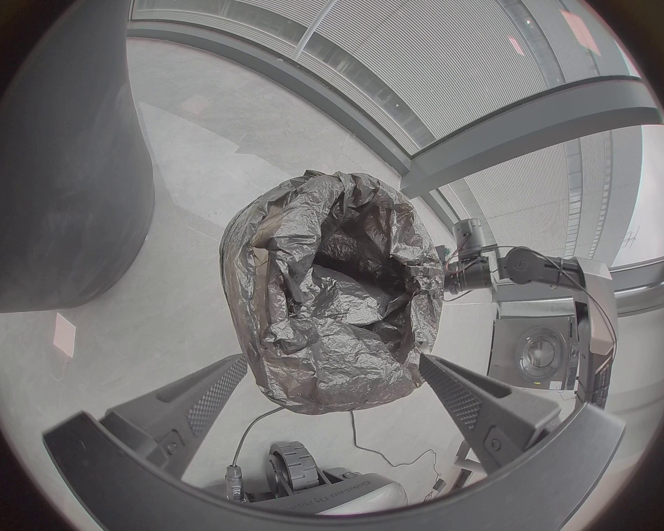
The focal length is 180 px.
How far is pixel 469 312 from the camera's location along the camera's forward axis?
94.4cm

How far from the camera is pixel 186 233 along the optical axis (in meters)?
0.268

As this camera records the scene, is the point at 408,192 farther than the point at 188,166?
Yes

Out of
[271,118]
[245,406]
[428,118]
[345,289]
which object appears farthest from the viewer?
[428,118]

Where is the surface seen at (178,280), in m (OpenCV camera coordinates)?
(-0.263, 0.025, 0.254)

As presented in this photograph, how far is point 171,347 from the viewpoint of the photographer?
0.753ft

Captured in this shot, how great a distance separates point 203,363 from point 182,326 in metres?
0.074

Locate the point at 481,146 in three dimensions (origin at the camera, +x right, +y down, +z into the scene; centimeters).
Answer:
(41.8, -33.6, 36.1)

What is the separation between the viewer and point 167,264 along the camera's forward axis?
0.246 m

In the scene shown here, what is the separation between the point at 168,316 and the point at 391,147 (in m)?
0.782

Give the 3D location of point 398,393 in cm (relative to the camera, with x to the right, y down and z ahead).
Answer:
(6.3, 12.0, 14.4)

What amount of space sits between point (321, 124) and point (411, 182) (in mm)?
361

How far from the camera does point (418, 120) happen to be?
1.659 ft

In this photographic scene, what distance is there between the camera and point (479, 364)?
1.071 metres

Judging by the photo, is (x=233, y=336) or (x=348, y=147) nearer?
(x=233, y=336)

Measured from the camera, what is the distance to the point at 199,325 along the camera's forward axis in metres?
0.263

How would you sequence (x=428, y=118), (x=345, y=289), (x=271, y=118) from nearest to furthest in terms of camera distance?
(x=345, y=289), (x=271, y=118), (x=428, y=118)

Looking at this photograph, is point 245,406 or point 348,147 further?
point 348,147

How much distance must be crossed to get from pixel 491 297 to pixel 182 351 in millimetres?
2083

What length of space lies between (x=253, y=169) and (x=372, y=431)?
78.0cm

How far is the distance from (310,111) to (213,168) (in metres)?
0.349

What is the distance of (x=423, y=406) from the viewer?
58.7 centimetres

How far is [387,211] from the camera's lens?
7.79 inches
